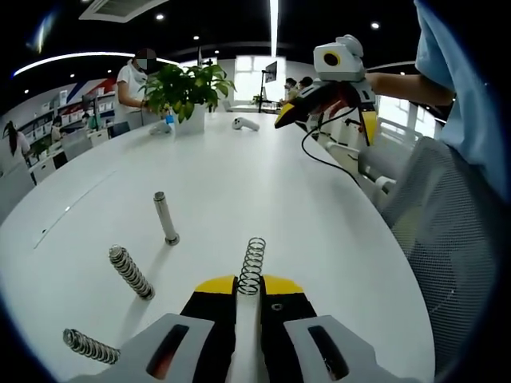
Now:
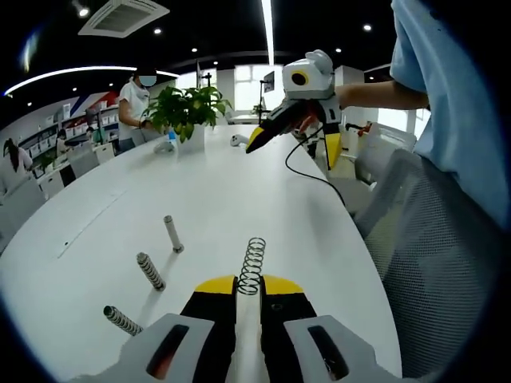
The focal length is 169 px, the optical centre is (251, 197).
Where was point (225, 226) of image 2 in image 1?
[233, 211]
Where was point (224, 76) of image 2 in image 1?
[225, 65]
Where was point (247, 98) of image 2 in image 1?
[247, 88]
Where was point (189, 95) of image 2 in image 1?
[191, 73]
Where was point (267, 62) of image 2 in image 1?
[269, 53]
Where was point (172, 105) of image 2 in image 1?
[172, 82]
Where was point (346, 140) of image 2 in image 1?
[346, 135]
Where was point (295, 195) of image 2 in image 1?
[310, 179]
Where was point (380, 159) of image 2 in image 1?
[383, 154]
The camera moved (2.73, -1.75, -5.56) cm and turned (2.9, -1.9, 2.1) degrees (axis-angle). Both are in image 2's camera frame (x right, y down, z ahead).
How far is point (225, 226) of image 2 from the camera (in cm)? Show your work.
In image 1: (233, 211)
Lens distortion: small
With the camera's turn undone = (233, 211) rotated by (-2.9, 1.9, -2.1) degrees = (239, 220)
Shift in x = 239 - 225 = 14 px
Pixels from centre = 239 - 251 = -12 px
Depth = (focal length * move right - pixels from centre * move ahead) / shift = (169 * 2.73 - (-12) * (-5.56)) / 14 = (461.37 - 66.72) / 14 = 394.65 / 14 = 28.2 cm
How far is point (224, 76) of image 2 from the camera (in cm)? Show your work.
In image 1: (225, 65)
Lens distortion: too large to triangulate
Depth: about 439.7 cm
